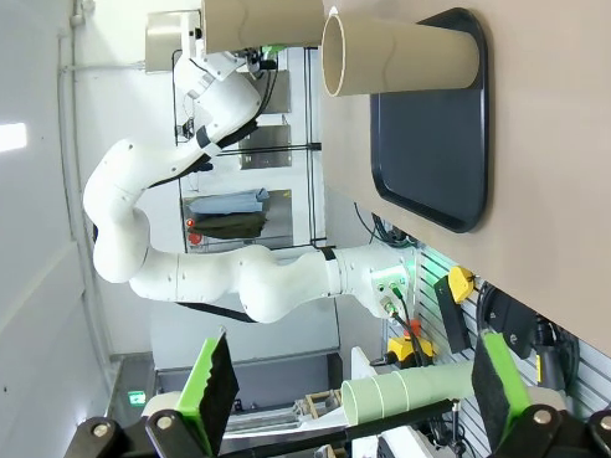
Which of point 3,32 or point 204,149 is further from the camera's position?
point 3,32

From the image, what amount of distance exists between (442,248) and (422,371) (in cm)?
28.6

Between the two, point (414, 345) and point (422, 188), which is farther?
point (414, 345)

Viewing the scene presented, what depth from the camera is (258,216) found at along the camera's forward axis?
424.4 centimetres

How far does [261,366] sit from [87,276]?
6.892 ft

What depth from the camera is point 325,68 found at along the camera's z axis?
0.47 meters

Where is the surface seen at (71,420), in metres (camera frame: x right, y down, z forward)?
(-2.122, 1.702, 3.423)

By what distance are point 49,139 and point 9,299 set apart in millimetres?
1568

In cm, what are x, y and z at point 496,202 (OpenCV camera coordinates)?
(20.1, -2.7, 44.9)

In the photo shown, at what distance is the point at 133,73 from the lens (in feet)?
13.25

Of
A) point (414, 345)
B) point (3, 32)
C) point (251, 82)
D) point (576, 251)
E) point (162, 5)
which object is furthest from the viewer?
point (162, 5)

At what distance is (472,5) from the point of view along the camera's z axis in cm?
43.5

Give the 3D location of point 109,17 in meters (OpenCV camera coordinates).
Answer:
(-2.006, -2.089, 3.910)

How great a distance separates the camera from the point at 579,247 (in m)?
0.33

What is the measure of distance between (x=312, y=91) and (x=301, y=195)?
1.01 meters

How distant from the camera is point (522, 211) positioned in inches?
15.96

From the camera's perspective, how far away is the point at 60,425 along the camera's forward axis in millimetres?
3182

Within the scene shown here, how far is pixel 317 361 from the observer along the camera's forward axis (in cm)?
490.1

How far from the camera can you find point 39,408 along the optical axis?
289.1 cm

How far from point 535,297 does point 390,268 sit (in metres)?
0.60

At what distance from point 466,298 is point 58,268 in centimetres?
382.2

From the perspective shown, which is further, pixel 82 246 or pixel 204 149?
pixel 82 246

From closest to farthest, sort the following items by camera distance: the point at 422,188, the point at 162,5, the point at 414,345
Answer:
1. the point at 422,188
2. the point at 414,345
3. the point at 162,5
